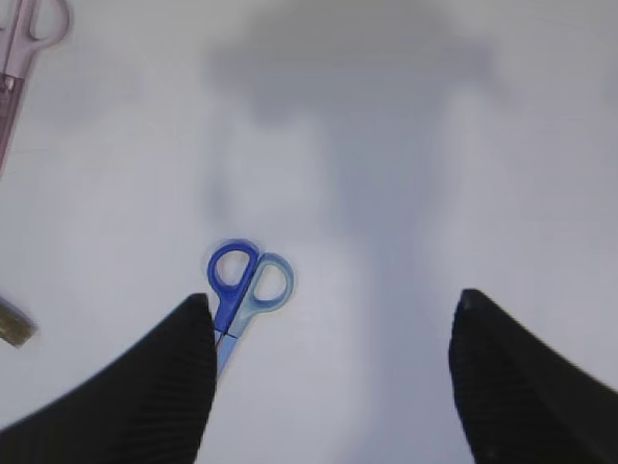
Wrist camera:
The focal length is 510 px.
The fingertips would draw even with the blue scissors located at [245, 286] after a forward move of 17 cm.
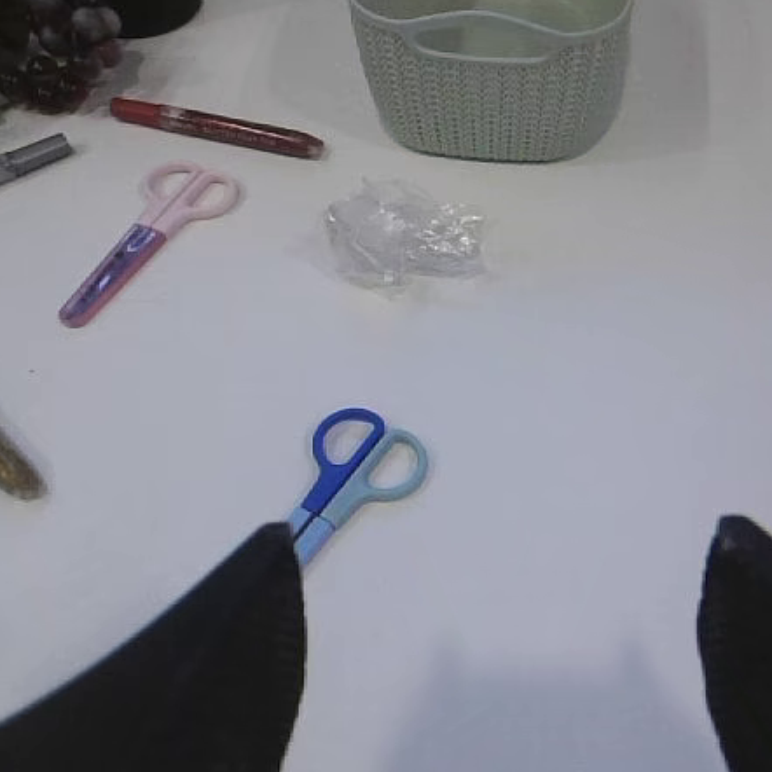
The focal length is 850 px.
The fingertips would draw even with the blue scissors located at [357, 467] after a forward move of 22 cm.
